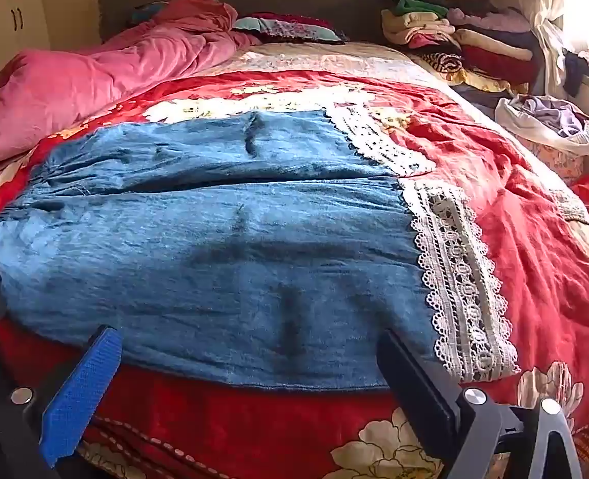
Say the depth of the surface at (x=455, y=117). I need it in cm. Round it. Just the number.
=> 53
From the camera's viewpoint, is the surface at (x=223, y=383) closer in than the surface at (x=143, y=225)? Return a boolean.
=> True
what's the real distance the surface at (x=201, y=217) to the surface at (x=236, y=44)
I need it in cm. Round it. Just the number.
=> 145
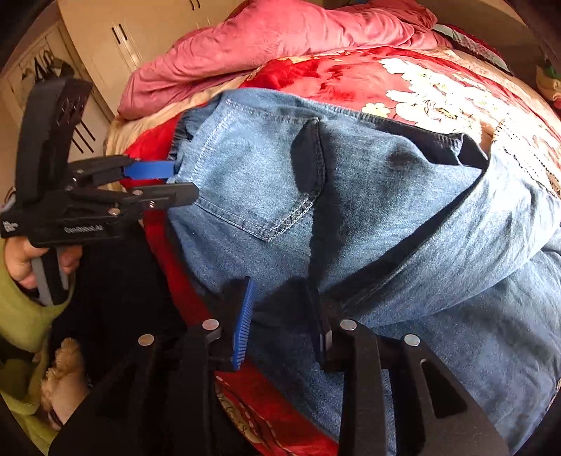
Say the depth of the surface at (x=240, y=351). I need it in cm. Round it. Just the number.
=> 7
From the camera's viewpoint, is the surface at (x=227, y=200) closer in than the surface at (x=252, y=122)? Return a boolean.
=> True
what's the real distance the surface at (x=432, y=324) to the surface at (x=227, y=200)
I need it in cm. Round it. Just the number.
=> 15
